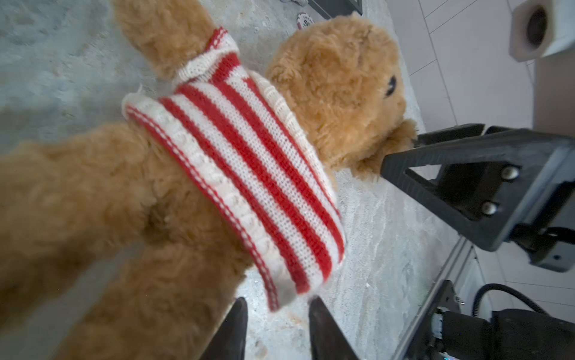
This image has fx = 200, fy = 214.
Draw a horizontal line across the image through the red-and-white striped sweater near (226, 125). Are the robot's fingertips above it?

No.

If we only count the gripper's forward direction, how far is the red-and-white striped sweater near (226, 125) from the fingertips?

Only counting the approach direction, the red-and-white striped sweater near (226, 125) is forward of the fingertip plane by 4.6cm.

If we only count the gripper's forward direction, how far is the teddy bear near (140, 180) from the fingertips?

Only counting the approach direction, the teddy bear near (140, 180) is forward of the fingertip plane by 2.5cm.

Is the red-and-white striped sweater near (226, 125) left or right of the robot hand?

Relative to my fingers, the red-and-white striped sweater near (226, 125) is on my left.

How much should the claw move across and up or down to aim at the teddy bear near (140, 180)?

In the wrist camera view, aligning the jaws with the teddy bear near (140, 180) takes a move of 6.2cm to the left and 5.0cm up.

